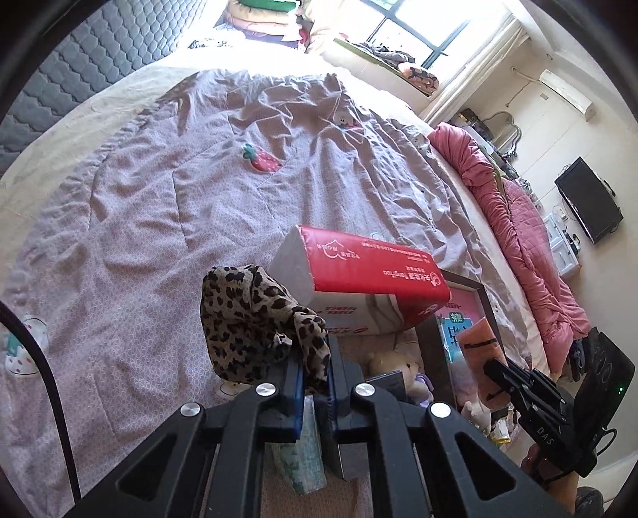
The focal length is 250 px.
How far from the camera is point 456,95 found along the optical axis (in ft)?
6.236

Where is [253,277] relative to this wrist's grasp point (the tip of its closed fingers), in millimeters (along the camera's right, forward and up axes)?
(-32, -8, 35)

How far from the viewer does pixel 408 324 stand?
267 mm

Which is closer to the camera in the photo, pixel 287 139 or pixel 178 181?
pixel 178 181

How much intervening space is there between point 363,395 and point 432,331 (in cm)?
25.1

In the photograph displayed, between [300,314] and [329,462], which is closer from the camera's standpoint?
[300,314]

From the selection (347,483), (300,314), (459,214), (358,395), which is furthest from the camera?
(459,214)

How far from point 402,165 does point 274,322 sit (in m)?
0.639

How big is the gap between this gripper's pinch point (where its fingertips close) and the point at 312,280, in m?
0.052

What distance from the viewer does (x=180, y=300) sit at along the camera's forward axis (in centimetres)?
18.6

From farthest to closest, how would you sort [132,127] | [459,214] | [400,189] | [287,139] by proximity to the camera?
[459,214] → [400,189] → [287,139] → [132,127]

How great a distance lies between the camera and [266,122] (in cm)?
36.2

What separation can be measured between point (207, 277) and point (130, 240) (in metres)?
0.136

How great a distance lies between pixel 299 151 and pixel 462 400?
1.522 feet

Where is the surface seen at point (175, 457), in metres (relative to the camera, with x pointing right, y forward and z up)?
(-0.035, 0.041, -0.044)

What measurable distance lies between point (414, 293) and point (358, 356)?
9.4 cm

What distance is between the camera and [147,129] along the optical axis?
0.240m

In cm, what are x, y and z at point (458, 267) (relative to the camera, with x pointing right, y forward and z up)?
(28.3, 43.0, 2.3)

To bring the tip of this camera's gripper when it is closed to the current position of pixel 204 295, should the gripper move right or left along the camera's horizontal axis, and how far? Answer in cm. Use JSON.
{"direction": "left", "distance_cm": 6.2}

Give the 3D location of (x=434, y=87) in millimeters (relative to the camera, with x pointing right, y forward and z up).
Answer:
(1437, 2029, 2336)

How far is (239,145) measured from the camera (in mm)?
305

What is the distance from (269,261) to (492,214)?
99.6cm

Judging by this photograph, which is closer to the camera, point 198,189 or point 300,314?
point 300,314

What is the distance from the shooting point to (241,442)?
0.165 ft

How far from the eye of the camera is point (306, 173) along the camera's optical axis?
0.364 metres

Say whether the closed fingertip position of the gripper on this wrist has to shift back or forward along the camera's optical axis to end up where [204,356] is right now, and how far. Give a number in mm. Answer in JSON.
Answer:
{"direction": "forward", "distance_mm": 45}

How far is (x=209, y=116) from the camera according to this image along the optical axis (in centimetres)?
31.7
